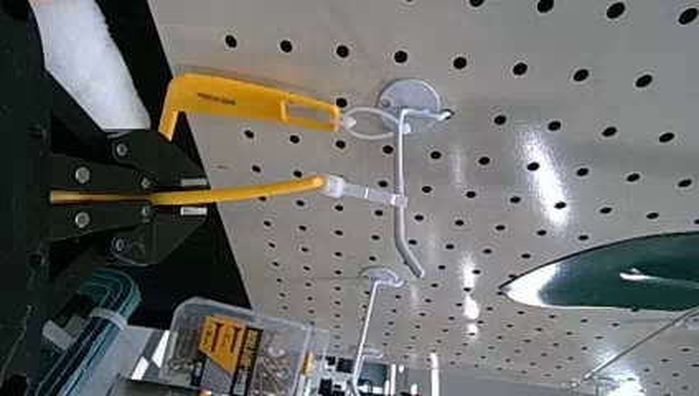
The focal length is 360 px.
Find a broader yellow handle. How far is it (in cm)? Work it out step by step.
Pixel: (200, 94)
Edge pixels: (164, 107), (314, 100)
Size in pixels = √((314 - 164)² + (107 - 100)²) = 150 px
Physical size ≈ 8.1 cm
Depth = focal length × physical size / size in pixels = 360 × 8.1 / 150 = 19.4 cm
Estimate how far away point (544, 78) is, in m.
0.174
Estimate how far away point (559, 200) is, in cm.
23.0
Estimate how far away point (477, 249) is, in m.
0.279
